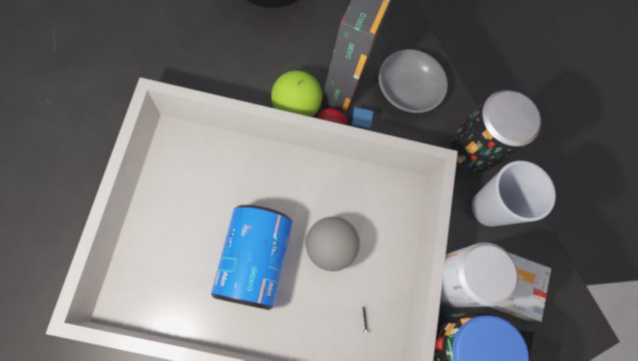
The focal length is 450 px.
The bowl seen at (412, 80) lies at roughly 26.4 inches from the camera.
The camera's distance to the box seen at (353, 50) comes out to 20.0 inches.
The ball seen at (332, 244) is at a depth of 20.6 inches.
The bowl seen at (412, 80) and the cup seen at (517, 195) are 8.6 inches apart.
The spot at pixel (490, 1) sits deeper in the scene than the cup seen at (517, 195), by 12.1 inches.
